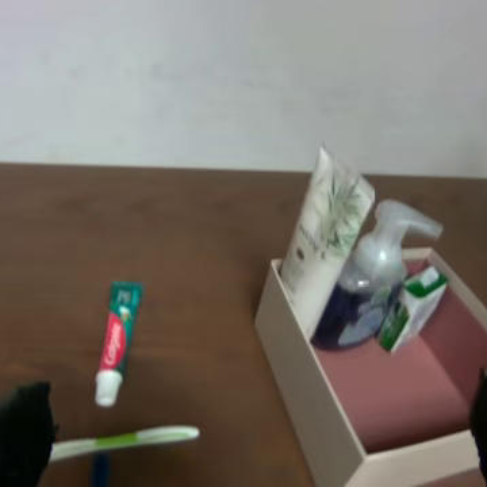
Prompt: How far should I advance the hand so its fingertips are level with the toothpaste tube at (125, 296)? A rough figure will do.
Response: Something like 12 in.

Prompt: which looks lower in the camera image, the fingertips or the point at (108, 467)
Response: In the camera image, the point at (108, 467) appears lower than the fingertips.

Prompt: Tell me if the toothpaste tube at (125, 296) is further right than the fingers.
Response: no

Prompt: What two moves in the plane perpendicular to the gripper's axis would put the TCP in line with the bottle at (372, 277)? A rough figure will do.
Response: To line the gripper up with the bottle at (372, 277) in its own frame, it should move 4 in to the right and 5 in down.

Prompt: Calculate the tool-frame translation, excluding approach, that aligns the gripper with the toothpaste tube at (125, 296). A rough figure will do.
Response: Move the gripper 5 in to the left and 7 in down.

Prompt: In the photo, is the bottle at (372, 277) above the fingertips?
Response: Yes.

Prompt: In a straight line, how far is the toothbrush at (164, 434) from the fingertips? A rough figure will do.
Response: The toothbrush at (164, 434) is 12 in away.

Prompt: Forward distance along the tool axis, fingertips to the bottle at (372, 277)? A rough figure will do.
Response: Close to 11 in.

